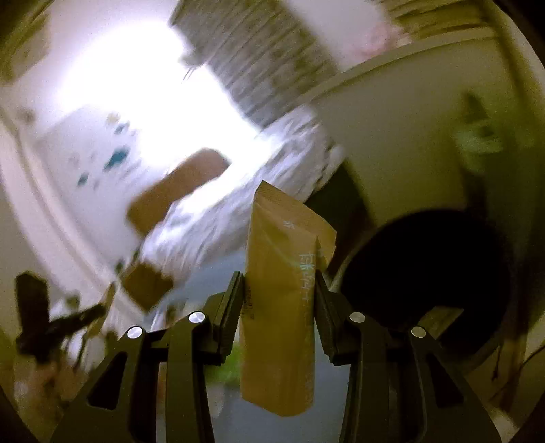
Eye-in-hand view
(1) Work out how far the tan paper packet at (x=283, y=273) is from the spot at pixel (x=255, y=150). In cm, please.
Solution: 252.5 cm.
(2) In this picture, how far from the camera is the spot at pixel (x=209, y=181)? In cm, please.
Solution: 267.2 cm.
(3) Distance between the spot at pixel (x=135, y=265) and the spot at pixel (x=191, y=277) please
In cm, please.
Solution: 180.2 cm.
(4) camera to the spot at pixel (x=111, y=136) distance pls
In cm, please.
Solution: 192.5 cm.
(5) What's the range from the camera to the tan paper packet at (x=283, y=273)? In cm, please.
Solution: 10.5 cm.
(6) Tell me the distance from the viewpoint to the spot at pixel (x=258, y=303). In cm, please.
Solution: 10.7 cm.
